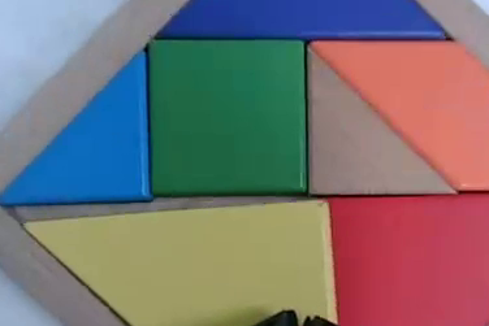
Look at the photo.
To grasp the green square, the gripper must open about 3.6 centimetres.
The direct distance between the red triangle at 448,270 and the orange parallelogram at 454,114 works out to 3.7 centimetres.
